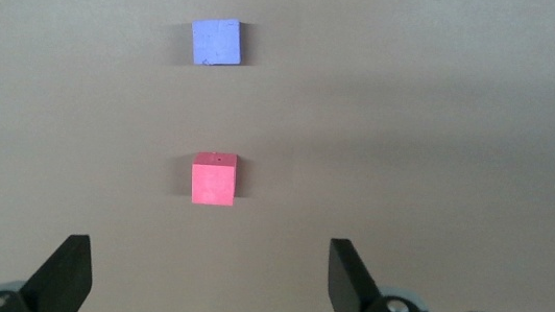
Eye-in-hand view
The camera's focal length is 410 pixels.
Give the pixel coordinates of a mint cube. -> mint cube not visible
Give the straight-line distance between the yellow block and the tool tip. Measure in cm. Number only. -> not in this picture
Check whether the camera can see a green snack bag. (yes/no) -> no
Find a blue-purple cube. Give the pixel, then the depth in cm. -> (217, 44), 54.2 cm
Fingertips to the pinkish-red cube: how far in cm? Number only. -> 41.2
